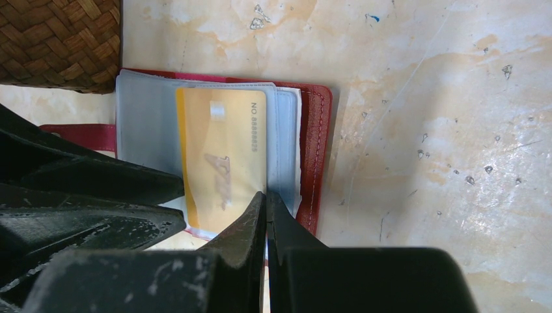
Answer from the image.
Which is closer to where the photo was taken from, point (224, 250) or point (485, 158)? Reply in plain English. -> Should be point (224, 250).
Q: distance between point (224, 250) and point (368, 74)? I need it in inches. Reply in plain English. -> approx 3.8 inches
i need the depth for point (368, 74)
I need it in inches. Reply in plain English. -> About 4.9 inches from the camera.
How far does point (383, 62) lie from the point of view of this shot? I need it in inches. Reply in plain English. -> About 4.7 inches.
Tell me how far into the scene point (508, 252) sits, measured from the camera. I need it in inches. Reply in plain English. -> 4.4 inches, roughly.
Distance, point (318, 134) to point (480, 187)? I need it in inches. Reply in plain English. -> 2.8 inches
